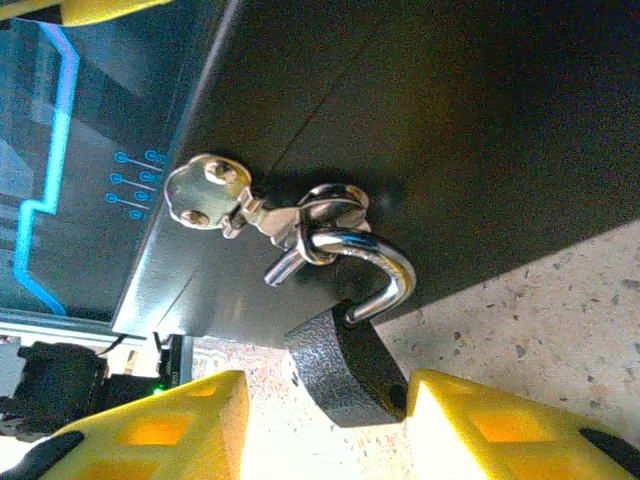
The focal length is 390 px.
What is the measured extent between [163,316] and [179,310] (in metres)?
0.01

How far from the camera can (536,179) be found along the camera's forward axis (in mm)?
73

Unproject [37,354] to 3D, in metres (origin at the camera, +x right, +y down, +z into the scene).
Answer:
(-0.267, 0.104, 0.364)

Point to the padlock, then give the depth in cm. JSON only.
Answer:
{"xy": [345, 366], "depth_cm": 9.3}

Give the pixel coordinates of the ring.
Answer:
(335,200)

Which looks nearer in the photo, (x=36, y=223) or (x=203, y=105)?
(x=203, y=105)

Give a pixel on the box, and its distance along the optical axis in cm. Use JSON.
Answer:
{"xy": [451, 120], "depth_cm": 6.3}

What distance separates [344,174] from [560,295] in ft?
0.19

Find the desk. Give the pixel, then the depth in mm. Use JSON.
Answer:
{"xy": [560, 330], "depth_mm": 86}

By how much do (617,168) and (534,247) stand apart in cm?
2.6

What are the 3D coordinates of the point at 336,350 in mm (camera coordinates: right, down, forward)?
(4, 26, 95)

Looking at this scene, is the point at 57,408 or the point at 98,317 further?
the point at 98,317

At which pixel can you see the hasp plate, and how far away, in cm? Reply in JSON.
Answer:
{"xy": [205, 190], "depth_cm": 7.3}

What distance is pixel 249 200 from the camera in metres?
0.07

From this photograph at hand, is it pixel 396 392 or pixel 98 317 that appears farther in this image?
pixel 98 317

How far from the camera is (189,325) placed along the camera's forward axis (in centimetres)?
14.4

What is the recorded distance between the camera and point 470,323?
0.353ft

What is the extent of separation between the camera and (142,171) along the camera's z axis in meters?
0.59

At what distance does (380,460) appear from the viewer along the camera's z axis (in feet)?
0.41

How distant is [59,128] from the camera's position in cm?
52.6

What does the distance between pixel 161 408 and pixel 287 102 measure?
5.9 centimetres

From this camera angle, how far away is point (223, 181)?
7.2 centimetres
